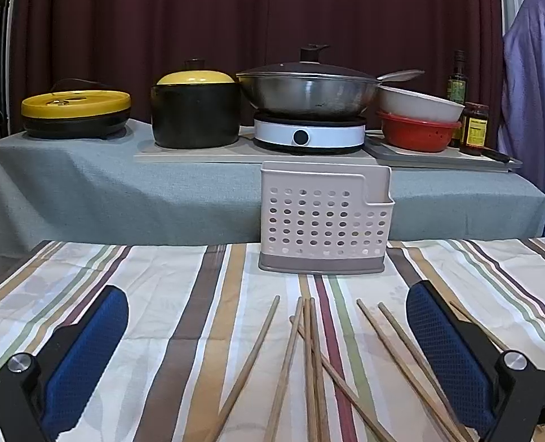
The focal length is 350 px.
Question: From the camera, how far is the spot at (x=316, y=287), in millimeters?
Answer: Roughly 454mm.

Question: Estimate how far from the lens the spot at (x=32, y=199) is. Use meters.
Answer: About 0.635m from the camera.

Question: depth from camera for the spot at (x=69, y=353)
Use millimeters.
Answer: The spot at (x=69, y=353) sits about 74mm away.

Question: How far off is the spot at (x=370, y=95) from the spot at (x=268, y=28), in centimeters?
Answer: ~50.1cm

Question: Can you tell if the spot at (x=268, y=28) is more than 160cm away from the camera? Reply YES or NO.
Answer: NO.

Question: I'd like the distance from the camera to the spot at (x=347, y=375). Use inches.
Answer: Depth: 11.9in.

